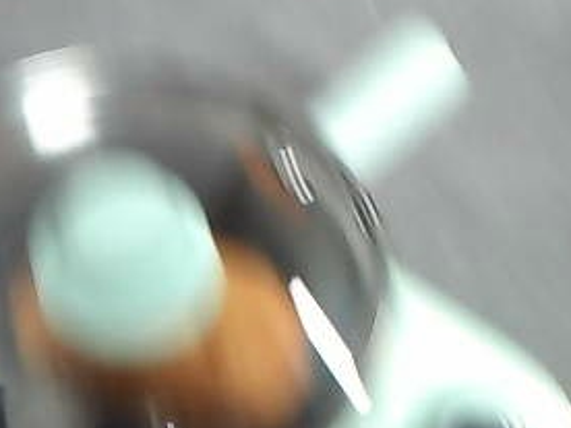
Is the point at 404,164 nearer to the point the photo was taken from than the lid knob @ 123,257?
no
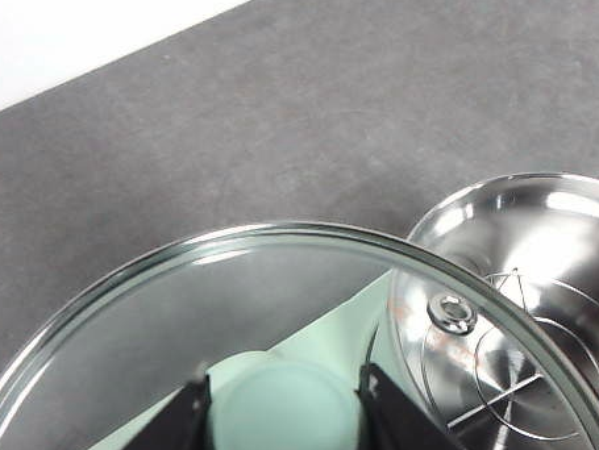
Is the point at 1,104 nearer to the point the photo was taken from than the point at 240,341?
no
